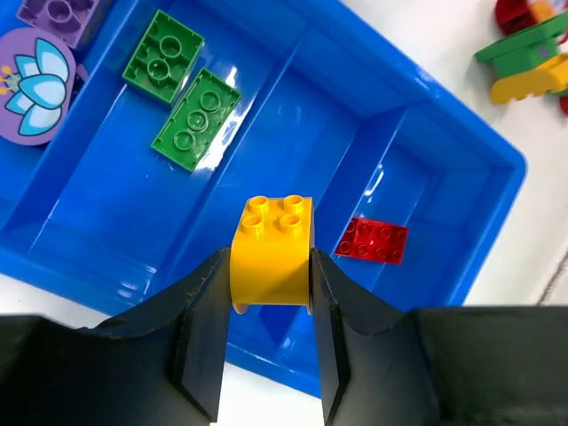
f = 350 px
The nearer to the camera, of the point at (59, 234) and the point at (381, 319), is the point at (381, 319).
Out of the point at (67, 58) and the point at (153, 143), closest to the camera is the point at (67, 58).
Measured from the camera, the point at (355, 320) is 0.073 m away.
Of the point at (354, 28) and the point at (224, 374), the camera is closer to the point at (354, 28).
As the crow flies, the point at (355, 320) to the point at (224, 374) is 0.232 m.
